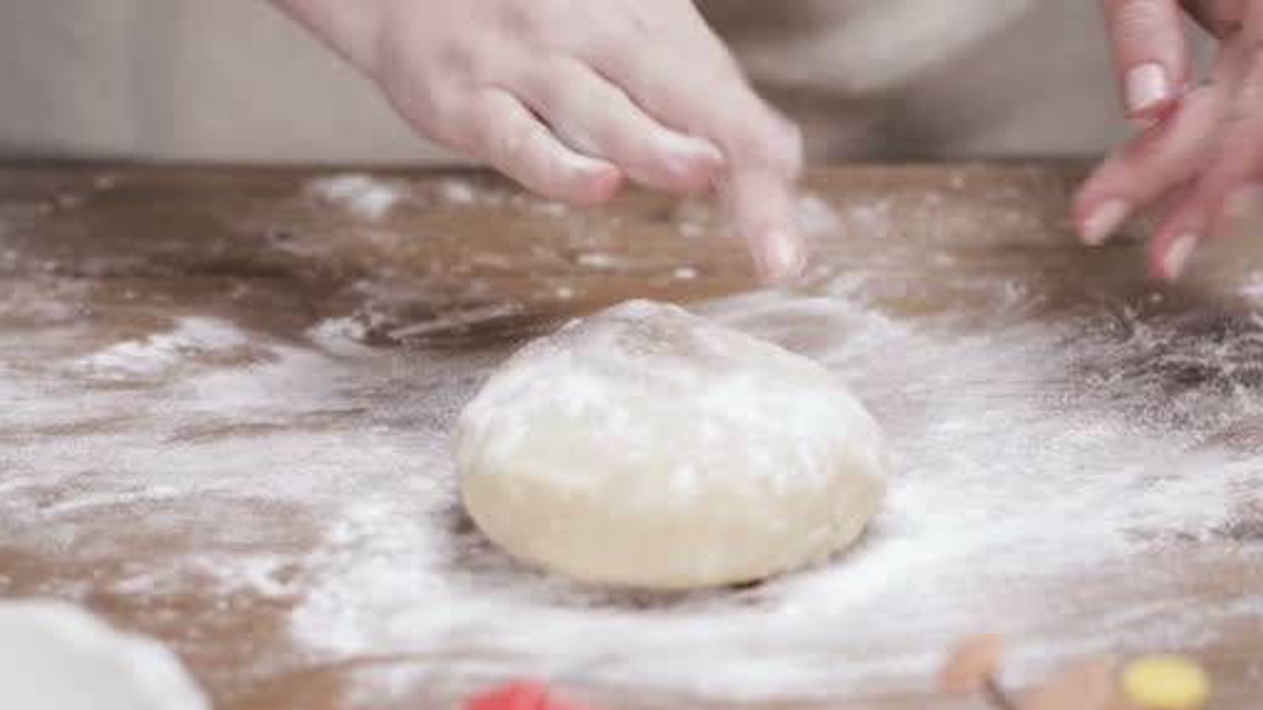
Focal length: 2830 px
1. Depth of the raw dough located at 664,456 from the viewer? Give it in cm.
98.3cm
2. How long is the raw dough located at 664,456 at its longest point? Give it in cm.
15.0cm
